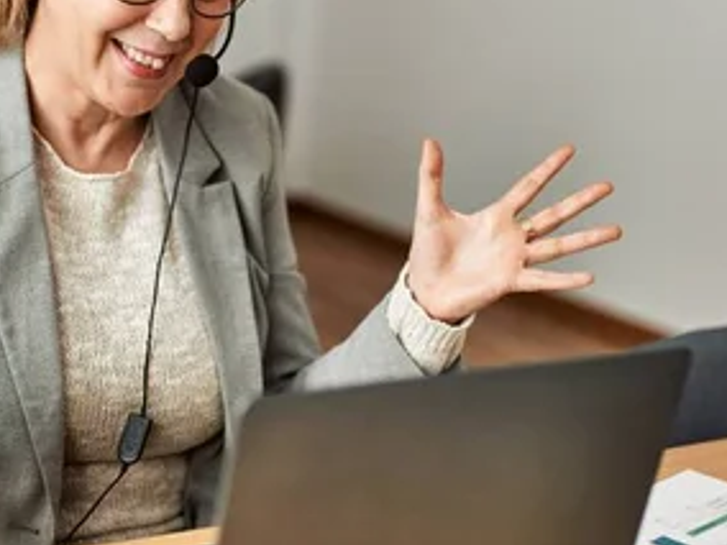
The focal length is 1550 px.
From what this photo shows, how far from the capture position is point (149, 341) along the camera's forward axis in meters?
1.58

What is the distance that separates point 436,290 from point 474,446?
57 cm

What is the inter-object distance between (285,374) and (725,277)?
10.3ft

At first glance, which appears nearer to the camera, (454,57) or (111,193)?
(111,193)

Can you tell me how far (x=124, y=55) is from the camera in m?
1.51

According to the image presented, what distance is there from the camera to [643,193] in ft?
16.1

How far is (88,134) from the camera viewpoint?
1.61 m

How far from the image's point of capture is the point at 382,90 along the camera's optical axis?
619 cm

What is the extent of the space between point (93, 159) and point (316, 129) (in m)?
5.11

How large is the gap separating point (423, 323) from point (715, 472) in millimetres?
323

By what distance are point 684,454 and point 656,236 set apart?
3.36m

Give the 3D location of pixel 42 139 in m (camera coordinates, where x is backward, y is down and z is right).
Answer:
(-1.59, -0.14, -0.33)

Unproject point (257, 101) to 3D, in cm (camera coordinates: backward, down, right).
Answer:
(-178, -20, -12)

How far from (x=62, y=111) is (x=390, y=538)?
79 cm

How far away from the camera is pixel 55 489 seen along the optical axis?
57.8 inches

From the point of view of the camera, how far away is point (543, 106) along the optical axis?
530 cm

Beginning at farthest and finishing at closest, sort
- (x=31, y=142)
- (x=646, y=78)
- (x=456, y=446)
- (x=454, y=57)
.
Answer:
(x=454, y=57) > (x=646, y=78) > (x=31, y=142) > (x=456, y=446)

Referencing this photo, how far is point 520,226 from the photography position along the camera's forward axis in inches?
59.7

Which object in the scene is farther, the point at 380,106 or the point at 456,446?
the point at 380,106

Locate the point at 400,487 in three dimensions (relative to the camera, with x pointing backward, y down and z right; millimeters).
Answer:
(-926, 128, 22)

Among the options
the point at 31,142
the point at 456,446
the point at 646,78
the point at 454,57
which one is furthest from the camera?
the point at 454,57

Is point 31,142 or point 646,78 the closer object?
point 31,142

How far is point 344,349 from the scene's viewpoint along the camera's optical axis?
5.22 feet
